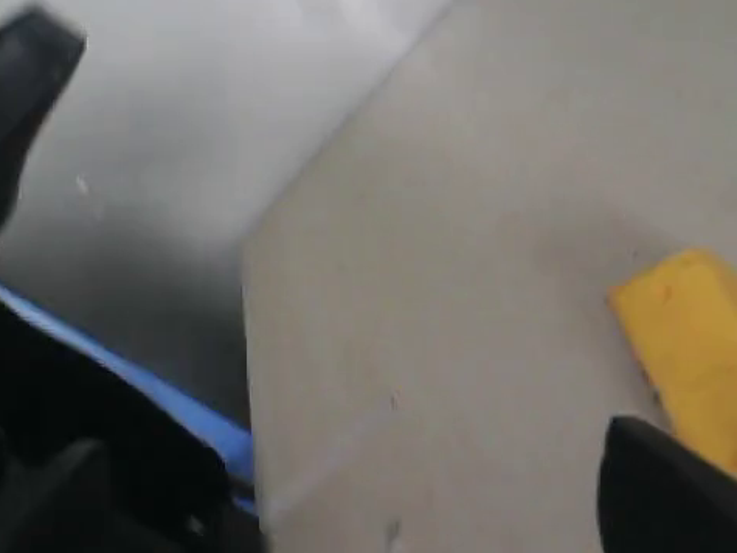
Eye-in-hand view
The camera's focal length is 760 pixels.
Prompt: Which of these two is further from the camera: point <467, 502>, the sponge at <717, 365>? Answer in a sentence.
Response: The farther one is point <467, 502>.

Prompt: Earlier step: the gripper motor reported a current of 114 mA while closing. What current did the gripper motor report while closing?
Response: 114 mA

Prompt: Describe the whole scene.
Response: A blurry view looks onto a pale beige surface, with a yellow block-shaped object at the right. A grey, slightly shiny area lies beyond the edge of the surface at the upper left, and there is a strip of blue at the lower left. Dark shapes, probably parts of the gripper, show at the left and lower right edges.

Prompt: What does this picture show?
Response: It shows a blurry close view of a pale beige surface with a yellow block-like object on it and dark shapes at the edges of the frame.

